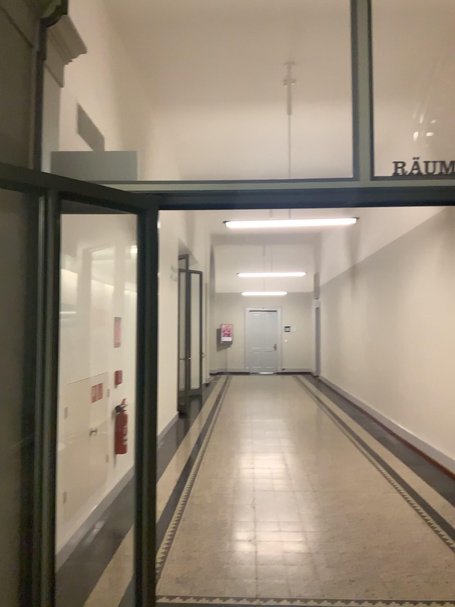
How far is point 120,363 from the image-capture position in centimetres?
191

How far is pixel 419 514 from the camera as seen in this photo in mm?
4301

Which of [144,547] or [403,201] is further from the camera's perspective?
[403,201]

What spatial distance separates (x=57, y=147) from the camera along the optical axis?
7.97ft

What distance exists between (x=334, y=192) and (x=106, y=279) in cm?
94

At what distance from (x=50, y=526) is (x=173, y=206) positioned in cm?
118

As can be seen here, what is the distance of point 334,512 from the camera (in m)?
4.30

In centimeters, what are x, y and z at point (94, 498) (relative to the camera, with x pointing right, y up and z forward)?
(-45, -68, 171)

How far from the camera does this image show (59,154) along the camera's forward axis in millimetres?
2021

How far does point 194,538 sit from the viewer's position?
383 centimetres

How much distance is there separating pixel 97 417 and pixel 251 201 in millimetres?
996

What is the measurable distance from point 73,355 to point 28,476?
0.57 metres

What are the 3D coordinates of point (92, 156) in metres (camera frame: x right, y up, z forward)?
(-0.56, 0.58, 2.09)

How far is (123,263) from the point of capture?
1864 mm

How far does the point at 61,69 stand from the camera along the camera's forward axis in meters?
2.34

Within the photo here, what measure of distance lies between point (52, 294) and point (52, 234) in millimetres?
188

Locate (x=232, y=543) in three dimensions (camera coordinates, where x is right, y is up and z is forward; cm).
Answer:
(4, -183, 375)

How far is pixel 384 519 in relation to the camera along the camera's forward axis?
4.16 m

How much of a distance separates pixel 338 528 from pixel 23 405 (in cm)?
304
